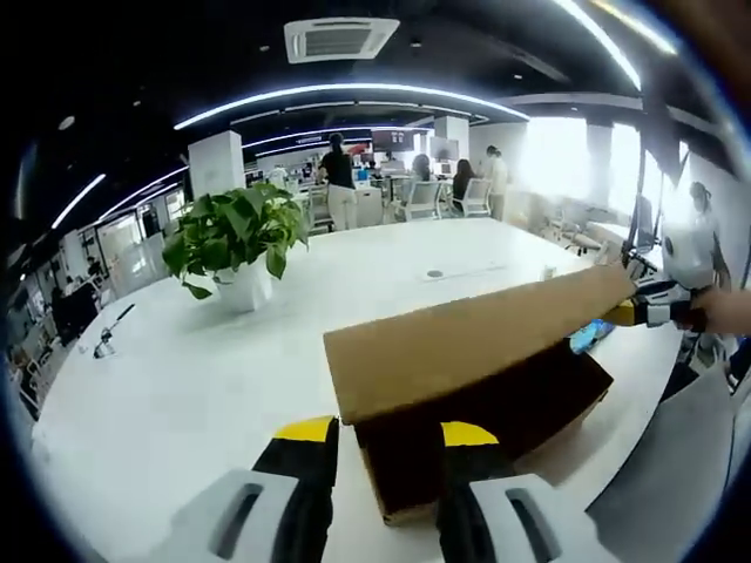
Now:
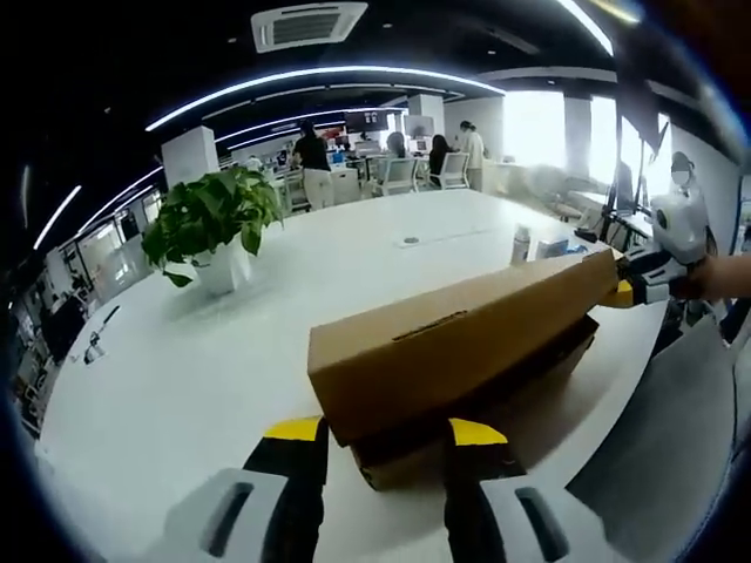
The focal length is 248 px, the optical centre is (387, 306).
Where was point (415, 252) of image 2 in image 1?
[438, 287]
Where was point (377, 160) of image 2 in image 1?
[401, 180]
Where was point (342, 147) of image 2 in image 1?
[367, 164]
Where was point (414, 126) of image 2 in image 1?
[440, 148]
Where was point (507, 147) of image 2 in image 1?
[529, 173]
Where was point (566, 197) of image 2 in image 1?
[584, 228]
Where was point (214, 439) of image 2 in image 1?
[227, 460]
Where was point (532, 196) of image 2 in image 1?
[551, 225]
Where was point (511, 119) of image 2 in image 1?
[534, 145]
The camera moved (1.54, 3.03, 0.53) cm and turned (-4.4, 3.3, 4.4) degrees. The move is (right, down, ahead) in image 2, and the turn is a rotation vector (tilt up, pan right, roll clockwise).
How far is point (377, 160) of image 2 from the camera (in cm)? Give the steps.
In image 1: (401, 180)
Lens distortion: too large to triangulate
Estimated depth: about 283.0 cm
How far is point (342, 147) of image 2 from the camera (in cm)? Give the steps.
In image 1: (367, 164)
Lens distortion: too large to triangulate
Estimated depth: about 495.1 cm
